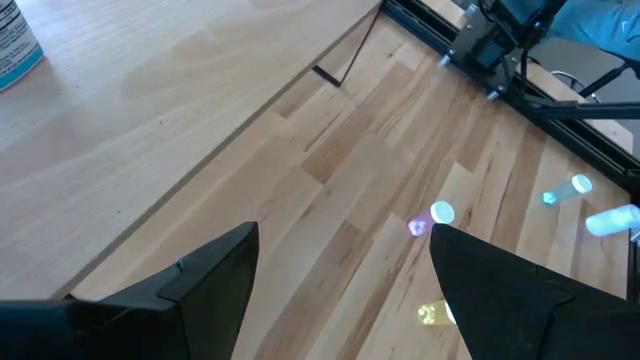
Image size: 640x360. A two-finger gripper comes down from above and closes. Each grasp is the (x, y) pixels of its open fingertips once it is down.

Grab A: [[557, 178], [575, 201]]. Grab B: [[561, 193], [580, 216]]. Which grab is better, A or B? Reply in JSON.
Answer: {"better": "A", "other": "finger_hits_object"}

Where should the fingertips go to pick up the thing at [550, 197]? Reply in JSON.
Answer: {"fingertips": [[554, 177], [573, 205]]}

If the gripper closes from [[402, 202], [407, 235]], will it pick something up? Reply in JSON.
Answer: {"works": false, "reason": "misses"}

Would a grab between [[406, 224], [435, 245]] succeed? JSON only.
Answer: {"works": false, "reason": "slips"}

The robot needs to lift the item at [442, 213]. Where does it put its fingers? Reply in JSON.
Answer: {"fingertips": [[424, 202], [431, 235]]}

